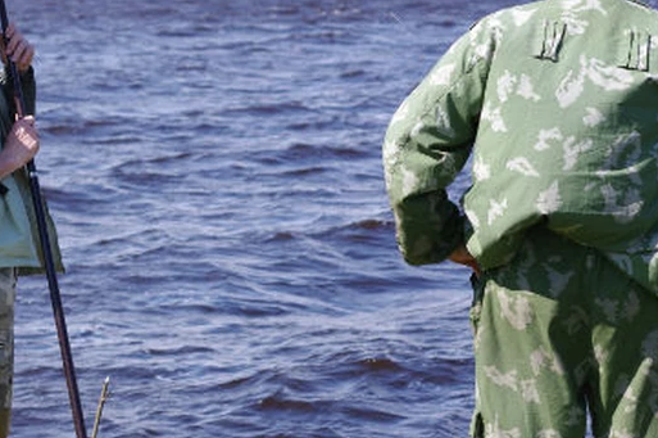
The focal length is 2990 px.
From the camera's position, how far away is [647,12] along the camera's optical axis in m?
7.80

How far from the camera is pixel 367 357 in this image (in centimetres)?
2098

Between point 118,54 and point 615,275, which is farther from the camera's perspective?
point 118,54

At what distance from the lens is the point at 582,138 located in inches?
302

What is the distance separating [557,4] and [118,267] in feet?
62.0

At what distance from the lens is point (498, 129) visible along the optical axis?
7.81 meters

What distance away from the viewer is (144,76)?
52570 mm

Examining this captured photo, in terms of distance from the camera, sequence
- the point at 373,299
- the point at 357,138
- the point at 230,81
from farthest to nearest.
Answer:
the point at 230,81 > the point at 357,138 > the point at 373,299

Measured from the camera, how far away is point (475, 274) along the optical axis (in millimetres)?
8235

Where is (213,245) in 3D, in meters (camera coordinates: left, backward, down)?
(1.09, -28.22, 0.25)

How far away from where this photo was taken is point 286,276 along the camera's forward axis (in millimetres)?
25902

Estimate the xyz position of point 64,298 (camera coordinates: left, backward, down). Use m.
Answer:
(2.15, -24.29, 0.65)

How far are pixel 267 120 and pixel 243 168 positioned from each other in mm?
6571

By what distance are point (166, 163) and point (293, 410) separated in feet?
57.5

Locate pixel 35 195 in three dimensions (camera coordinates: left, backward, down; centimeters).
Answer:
(95, -971, -7)

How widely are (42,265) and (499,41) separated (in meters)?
2.37

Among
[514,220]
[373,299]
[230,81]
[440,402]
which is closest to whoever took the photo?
[514,220]

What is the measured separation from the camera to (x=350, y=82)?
4949 centimetres

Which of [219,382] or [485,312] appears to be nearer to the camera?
[485,312]

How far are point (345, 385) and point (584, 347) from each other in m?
12.1

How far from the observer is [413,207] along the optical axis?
802 cm

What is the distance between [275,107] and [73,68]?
1093 centimetres

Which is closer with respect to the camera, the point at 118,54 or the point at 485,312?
the point at 485,312
